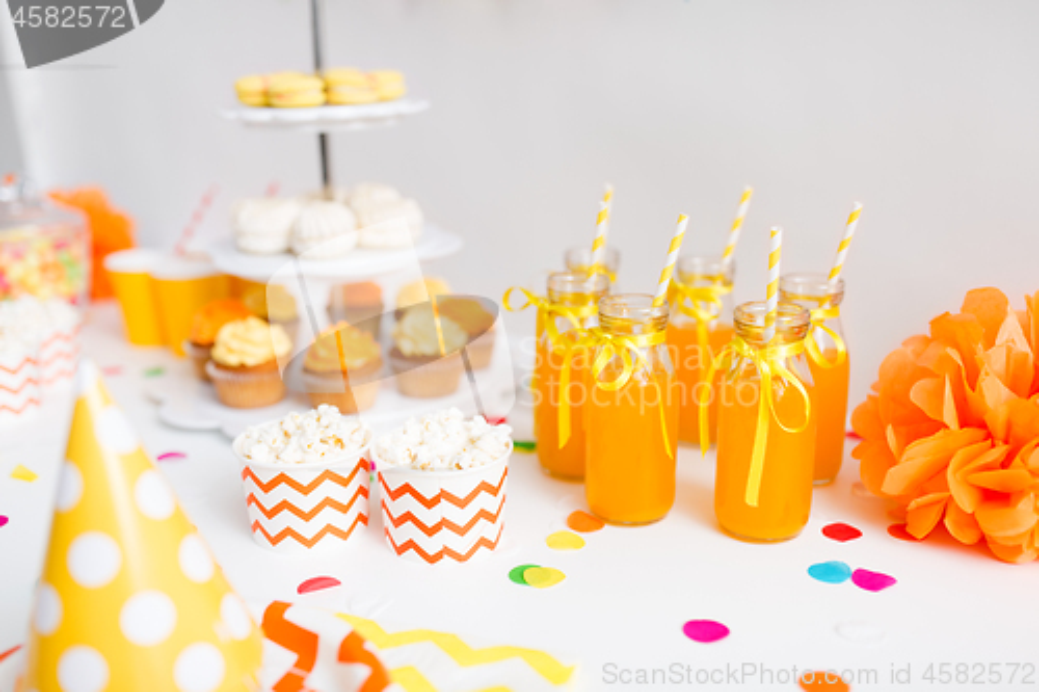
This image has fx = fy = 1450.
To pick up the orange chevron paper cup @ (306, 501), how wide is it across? about 7.0cm
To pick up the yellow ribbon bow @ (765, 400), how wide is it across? about 6.3cm
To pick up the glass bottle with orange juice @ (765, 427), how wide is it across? about 5.5cm
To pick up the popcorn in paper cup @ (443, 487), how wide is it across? about 7.3cm
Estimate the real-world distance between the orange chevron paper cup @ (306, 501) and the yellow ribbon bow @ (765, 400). about 27.1cm
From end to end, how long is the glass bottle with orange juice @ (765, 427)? about 13.6cm
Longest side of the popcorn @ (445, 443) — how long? about 7.8cm
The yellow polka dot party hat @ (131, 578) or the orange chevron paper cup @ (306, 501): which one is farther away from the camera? the orange chevron paper cup
